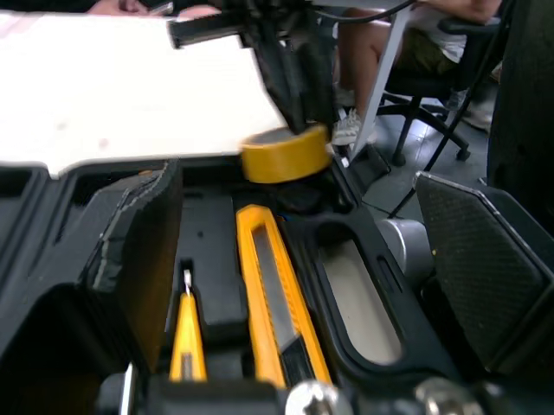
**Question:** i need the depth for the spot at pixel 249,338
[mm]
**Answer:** About 166 mm from the camera.

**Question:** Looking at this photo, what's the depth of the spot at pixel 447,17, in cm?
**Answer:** The spot at pixel 447,17 sits about 99.1 cm away.

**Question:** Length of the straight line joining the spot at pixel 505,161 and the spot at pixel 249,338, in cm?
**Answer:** Looks like 23.3 cm.

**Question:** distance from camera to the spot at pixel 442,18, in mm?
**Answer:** 1002 mm.

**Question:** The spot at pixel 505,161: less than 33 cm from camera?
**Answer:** yes

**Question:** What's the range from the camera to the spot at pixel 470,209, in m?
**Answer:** Roughly 0.073 m.

